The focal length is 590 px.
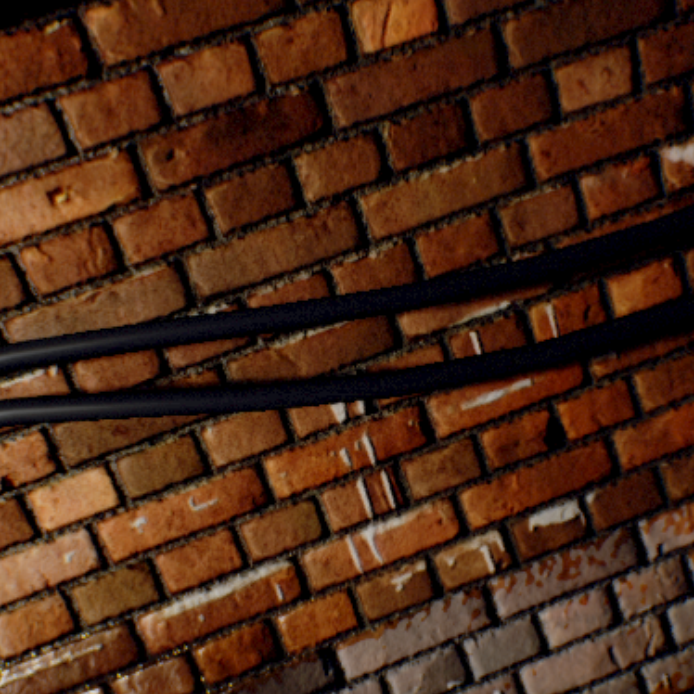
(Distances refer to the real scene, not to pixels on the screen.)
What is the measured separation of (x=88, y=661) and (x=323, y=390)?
2.13 feet

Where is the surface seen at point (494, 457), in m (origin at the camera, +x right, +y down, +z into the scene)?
(0.27, 0.21, 1.09)

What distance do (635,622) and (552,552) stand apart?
0.74 feet

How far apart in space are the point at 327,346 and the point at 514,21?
62 cm

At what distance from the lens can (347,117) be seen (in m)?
1.03

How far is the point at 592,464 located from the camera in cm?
111

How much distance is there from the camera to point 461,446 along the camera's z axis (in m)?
1.08

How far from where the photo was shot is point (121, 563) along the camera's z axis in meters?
1.02

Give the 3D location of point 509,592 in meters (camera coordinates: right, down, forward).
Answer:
(0.31, 0.47, 1.09)

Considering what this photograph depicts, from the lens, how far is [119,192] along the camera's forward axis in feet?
3.24

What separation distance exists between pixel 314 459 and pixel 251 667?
40cm

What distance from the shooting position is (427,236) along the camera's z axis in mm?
1065

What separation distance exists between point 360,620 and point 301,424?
0.39m

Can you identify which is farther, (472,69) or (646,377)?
(646,377)

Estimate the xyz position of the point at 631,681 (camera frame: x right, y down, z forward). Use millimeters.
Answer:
(559, 659, 1099)

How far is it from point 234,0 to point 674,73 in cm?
76

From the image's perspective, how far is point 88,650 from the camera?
1.01 meters

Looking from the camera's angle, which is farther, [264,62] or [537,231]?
[537,231]

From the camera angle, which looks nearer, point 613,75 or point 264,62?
point 264,62

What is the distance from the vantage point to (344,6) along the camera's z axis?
100 cm

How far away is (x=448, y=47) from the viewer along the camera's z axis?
40.7 inches
